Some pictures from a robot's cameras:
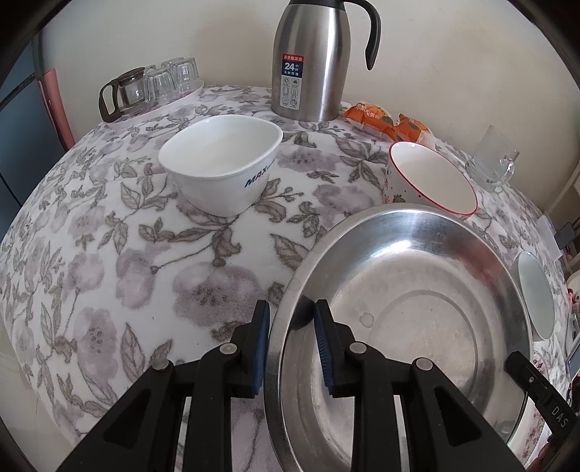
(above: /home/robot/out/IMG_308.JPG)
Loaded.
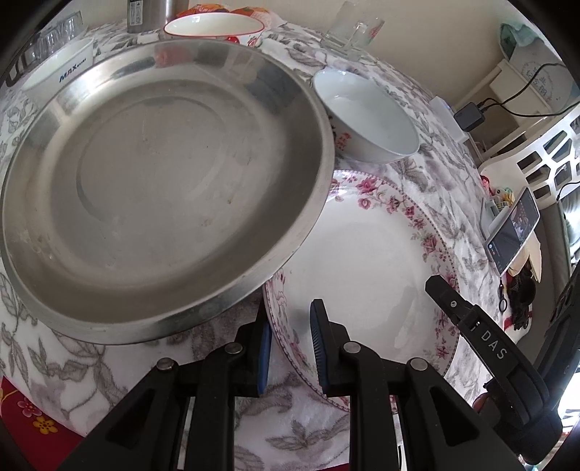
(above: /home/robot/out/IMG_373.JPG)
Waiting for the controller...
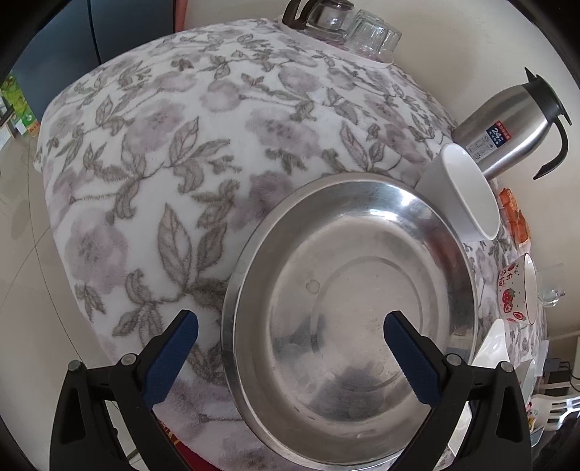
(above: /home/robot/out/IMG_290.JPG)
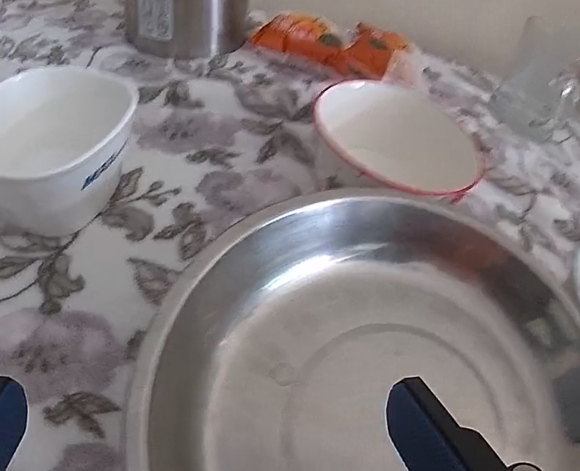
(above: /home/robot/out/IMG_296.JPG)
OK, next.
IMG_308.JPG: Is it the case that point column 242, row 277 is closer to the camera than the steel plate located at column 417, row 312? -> no
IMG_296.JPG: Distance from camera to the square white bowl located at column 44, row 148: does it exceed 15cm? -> yes
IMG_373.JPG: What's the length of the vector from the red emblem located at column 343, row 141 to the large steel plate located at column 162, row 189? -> Around 13.2cm.
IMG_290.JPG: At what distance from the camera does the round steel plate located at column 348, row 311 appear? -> 16.2cm or so.
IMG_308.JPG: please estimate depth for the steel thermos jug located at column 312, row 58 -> It's roughly 23.7cm from the lens.
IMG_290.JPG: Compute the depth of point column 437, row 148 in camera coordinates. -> It's about 26.7cm away.
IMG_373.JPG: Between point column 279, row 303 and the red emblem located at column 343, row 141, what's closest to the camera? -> Point column 279, row 303, I think.
